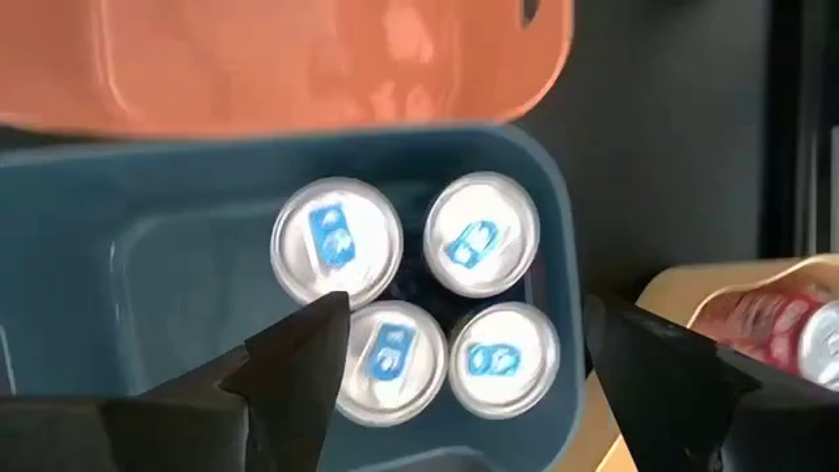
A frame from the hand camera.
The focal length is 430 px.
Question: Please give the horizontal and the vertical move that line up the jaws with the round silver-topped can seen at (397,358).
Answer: 2.2 cm to the left / 5.5 cm down

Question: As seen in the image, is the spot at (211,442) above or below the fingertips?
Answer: below

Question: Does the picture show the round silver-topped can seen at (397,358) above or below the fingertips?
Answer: below

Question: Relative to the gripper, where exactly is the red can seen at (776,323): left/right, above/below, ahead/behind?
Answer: 20.9 cm to the right / 8.8 cm down / 13.2 cm forward

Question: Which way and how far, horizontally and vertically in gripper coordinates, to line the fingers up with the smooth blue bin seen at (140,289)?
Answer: 19.6 cm to the left / 7.3 cm down

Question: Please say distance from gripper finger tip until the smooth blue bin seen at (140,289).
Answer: 25.7 cm

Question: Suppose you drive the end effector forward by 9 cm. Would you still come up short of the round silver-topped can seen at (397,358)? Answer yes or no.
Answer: no

